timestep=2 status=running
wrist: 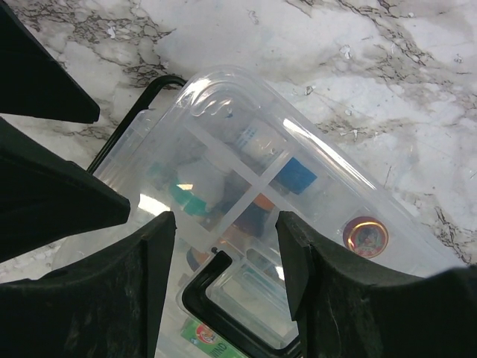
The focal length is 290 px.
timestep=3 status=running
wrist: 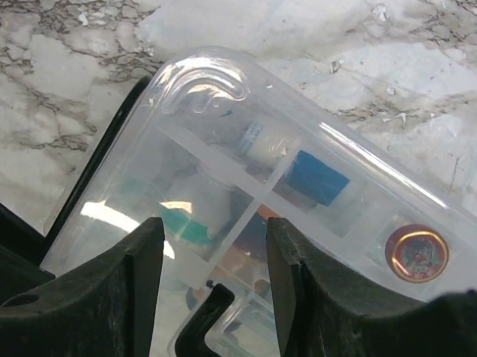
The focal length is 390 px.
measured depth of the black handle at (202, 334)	163 mm
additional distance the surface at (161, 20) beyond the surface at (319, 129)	122 mm
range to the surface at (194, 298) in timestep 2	164 mm
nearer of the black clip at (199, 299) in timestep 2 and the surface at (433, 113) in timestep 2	the black clip at (199, 299) in timestep 2
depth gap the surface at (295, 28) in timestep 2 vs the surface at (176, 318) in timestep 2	73 mm
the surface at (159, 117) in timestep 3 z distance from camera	151 mm
